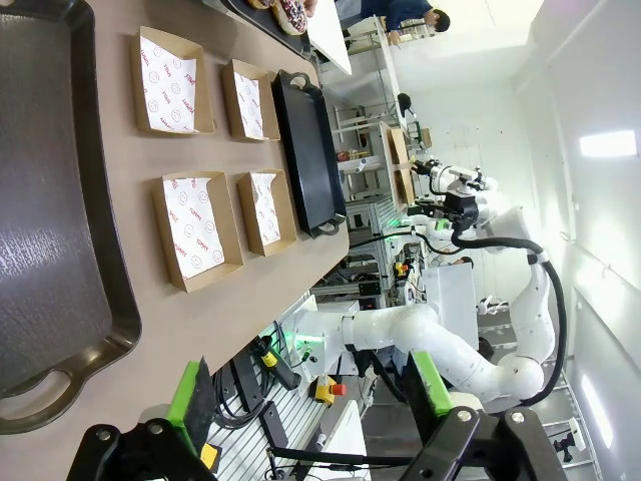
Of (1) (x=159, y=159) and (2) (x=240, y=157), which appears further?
(2) (x=240, y=157)

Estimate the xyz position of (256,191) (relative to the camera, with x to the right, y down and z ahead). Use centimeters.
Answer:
(-11.4, -9.4, 63.7)

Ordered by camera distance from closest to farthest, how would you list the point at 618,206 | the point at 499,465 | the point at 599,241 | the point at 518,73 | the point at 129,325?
the point at 499,465 → the point at 129,325 → the point at 618,206 → the point at 599,241 → the point at 518,73

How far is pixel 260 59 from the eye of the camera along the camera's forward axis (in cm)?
70.6

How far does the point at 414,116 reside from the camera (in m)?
3.981

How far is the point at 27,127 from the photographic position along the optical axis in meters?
0.246

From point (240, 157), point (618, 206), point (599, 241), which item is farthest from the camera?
point (599, 241)

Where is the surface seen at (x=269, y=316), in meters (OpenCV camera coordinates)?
(-0.090, 0.127, 0.635)

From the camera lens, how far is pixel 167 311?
412mm

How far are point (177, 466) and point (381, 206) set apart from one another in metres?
2.490

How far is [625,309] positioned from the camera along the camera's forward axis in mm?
2129

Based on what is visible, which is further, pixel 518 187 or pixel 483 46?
pixel 518 187

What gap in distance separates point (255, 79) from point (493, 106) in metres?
4.376

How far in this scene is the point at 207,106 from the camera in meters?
0.484

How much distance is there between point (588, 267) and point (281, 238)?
11.135 feet

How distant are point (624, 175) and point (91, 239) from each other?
3.085 meters

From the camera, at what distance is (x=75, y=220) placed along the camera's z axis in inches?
11.82

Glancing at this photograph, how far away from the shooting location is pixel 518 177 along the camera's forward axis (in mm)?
4133

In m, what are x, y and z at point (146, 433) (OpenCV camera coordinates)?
(-0.050, 0.054, 0.086)

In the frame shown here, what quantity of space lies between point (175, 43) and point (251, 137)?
0.225 meters

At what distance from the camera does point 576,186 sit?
9.552 ft

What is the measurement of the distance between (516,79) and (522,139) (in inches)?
31.57

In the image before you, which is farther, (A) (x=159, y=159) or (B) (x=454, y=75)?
(B) (x=454, y=75)
